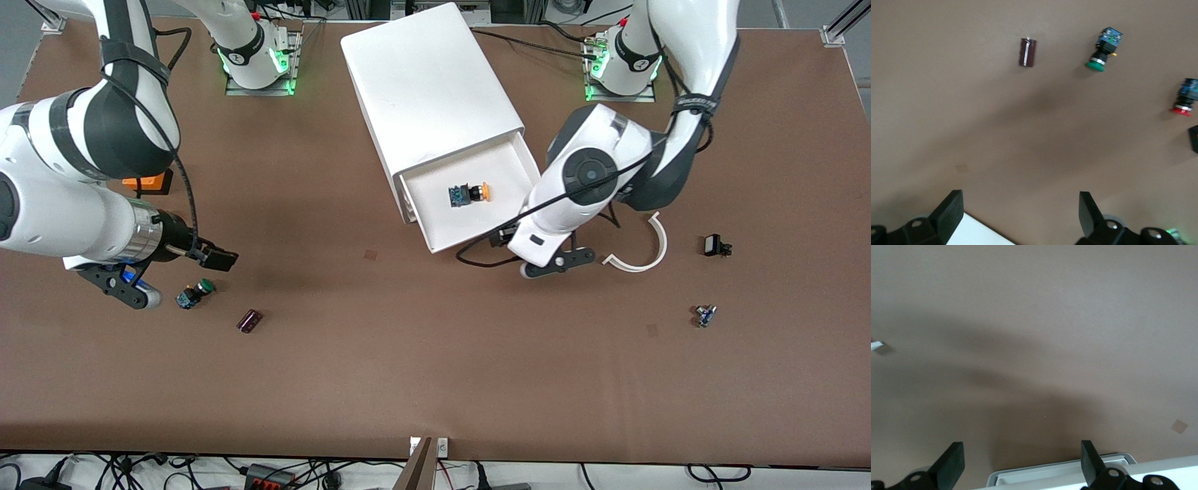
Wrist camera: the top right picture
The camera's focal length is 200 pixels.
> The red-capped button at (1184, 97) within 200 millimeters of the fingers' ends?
Nope.
